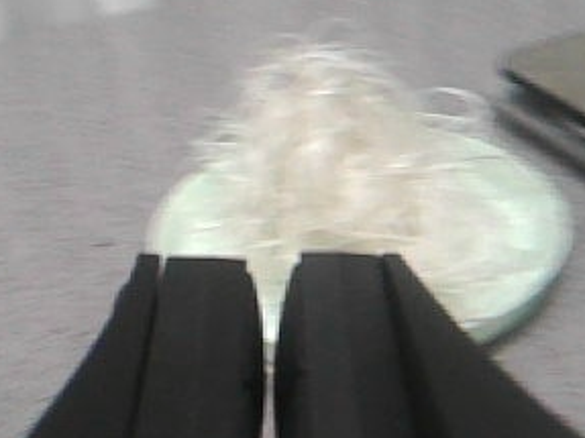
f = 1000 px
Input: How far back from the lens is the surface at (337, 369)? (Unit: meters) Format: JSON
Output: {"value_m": 0.096}
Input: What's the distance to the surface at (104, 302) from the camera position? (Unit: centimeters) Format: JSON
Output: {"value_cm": 45.6}
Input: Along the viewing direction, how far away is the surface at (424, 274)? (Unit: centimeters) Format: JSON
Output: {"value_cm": 38.8}
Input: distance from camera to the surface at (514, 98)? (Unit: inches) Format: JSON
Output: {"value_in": 21.1}
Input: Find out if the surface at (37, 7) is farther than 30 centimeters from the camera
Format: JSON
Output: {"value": true}
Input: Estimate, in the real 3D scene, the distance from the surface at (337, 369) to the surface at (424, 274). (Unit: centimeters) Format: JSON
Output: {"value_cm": 29.5}
